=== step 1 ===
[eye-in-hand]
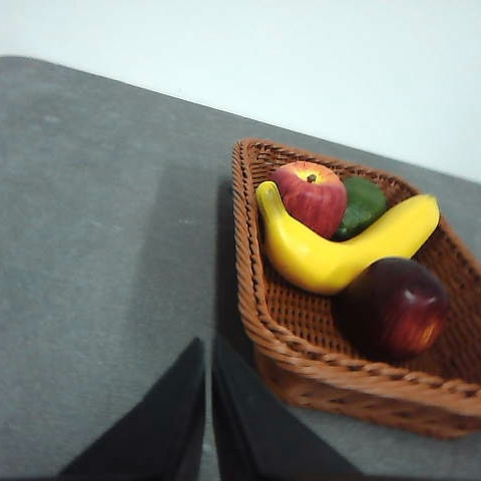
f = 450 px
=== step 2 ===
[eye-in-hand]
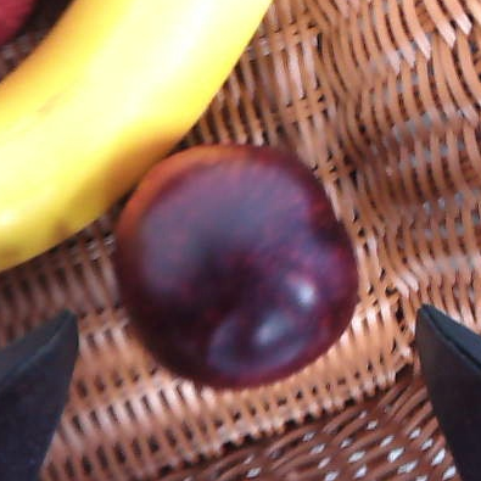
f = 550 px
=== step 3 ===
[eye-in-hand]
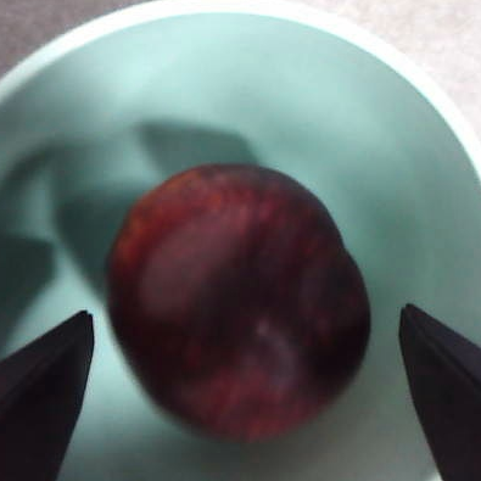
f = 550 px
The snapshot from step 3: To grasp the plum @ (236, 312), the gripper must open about 5.0 cm.
